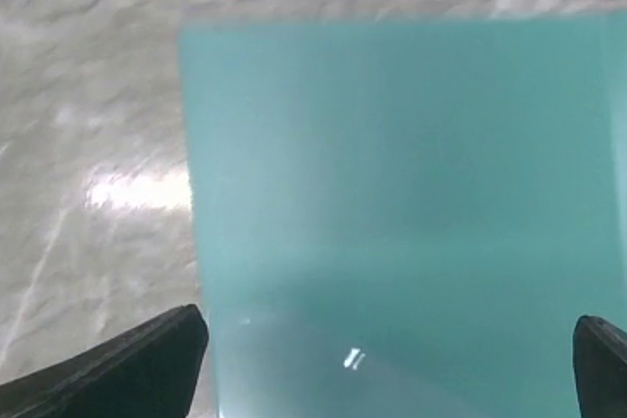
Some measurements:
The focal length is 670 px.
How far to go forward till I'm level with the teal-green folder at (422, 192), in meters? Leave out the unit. 0.170
